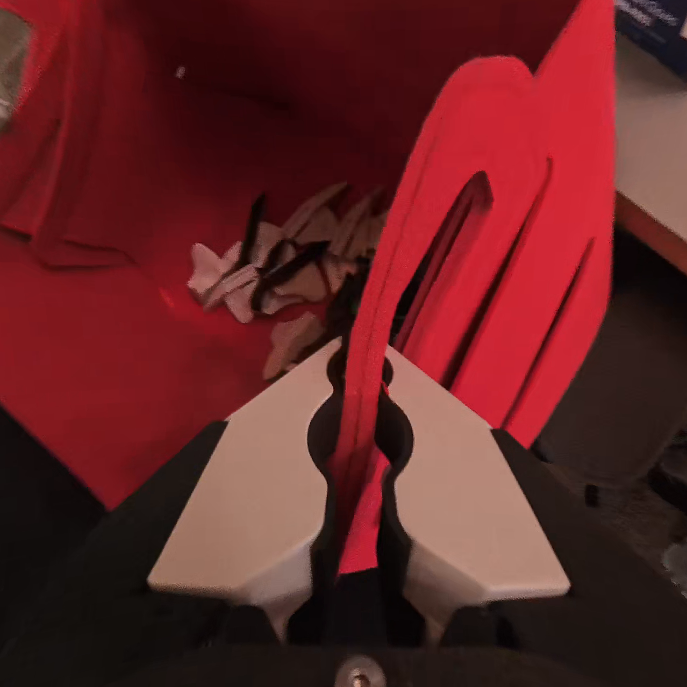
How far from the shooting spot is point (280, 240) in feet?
1.364

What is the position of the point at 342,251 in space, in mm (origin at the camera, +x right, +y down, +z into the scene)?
(1, -79, 394)

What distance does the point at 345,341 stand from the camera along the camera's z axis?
12.4 centimetres

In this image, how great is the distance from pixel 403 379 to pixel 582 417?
12.16 inches

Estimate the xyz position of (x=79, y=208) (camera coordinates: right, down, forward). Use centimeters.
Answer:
(-23.0, -11.6, 40.7)

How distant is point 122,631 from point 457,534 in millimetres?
50

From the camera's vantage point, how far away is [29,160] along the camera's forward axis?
379 mm

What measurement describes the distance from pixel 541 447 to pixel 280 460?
337 millimetres

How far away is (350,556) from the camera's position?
0.447 ft

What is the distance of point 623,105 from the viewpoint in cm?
34.3

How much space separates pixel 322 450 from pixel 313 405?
1.2cm

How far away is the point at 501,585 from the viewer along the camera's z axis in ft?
0.195

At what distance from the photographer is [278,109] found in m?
0.397

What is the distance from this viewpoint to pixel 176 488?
0.079 metres

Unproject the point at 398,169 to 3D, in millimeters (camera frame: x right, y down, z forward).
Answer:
(44, -132, 346)

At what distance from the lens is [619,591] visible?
0.191 feet

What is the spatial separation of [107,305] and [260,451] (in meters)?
0.372
